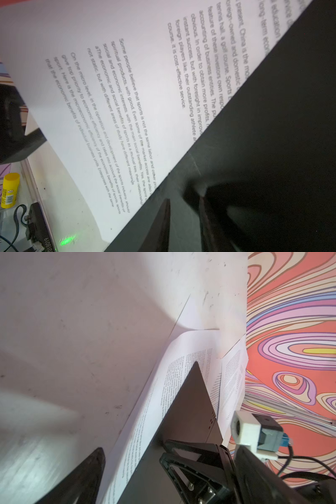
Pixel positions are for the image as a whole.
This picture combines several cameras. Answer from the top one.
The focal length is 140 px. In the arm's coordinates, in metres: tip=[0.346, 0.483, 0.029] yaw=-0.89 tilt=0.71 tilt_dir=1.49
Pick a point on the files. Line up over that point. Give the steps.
Files: pixel (119, 87)
Going straight down, the gripper lands at: (188, 199)
Gap right in the image ≈ -0.047 m
Gap up in the image ≈ 0.078 m
Image right, in the arm's axes = (cos(yaw), sin(yaw)) = (cos(-0.89), sin(-0.89)) = (0.629, -0.777)
Image up, in the arm's axes = (-sin(yaw), cos(yaw)) = (0.777, 0.629)
Move = gap right · image right + gap up · image up = -0.047 · (0.629, -0.777) + 0.078 · (0.777, 0.629) = (0.031, 0.086) m
Goal = tip + move = (0.346, 0.483) + (0.031, 0.086) = (0.377, 0.569) m
Distance to move = √(0.031² + 0.086²) = 0.091 m
Already lined up (within 0.02 m)? 0.091 ≥ 0.02, so no
